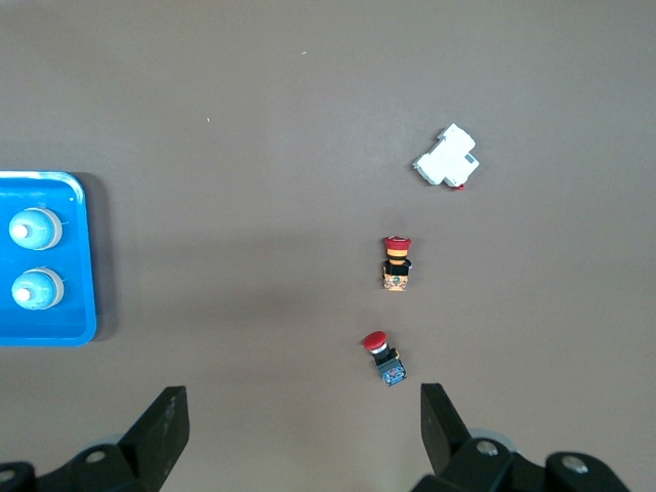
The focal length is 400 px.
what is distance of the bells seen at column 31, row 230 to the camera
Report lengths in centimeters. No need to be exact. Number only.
56
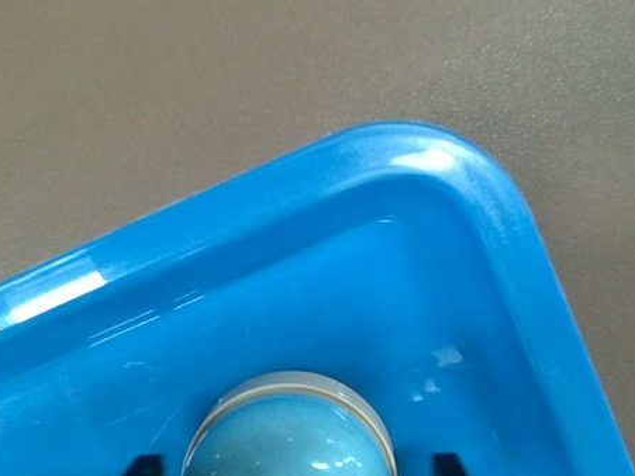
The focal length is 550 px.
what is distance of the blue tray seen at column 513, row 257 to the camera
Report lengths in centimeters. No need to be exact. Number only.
14
